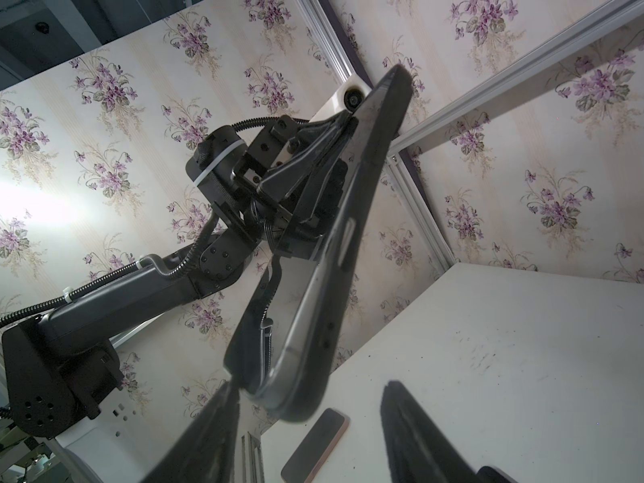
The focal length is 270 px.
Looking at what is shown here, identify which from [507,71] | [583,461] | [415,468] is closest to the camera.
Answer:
[415,468]

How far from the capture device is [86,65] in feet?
1.946

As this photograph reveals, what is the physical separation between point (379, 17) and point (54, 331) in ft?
2.787

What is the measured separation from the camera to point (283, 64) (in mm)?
739

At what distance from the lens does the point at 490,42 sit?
51.7cm

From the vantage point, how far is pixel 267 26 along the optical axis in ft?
2.376

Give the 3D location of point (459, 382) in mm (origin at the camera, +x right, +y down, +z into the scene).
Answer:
(241, 234, 494)

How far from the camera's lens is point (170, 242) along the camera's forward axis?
65.9 cm

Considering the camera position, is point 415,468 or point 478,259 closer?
point 415,468

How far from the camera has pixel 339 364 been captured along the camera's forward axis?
78.7 centimetres

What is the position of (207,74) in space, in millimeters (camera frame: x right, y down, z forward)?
(-297, -403, 680)

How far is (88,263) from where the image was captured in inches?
23.66

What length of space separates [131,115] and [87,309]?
531mm

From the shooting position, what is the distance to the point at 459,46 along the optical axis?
1.855 ft

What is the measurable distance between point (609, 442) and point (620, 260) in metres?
0.317

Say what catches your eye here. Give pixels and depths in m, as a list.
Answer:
- pink-rimmed phone (314, 444): 0.536 m

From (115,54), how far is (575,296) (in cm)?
107.7

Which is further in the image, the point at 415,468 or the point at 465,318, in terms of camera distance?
the point at 465,318
